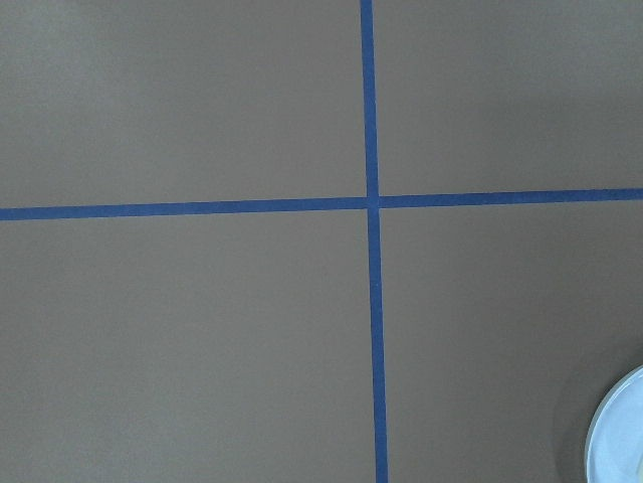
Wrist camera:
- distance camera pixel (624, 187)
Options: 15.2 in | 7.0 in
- 15.2 in
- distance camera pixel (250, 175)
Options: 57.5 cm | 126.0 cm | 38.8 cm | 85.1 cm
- 38.8 cm
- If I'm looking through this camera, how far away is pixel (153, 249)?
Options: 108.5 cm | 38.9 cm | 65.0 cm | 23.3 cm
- 38.9 cm
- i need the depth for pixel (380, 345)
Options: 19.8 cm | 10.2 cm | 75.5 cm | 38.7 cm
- 38.7 cm
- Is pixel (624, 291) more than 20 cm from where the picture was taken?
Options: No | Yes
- Yes
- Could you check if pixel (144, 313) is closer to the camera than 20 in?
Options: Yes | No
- Yes
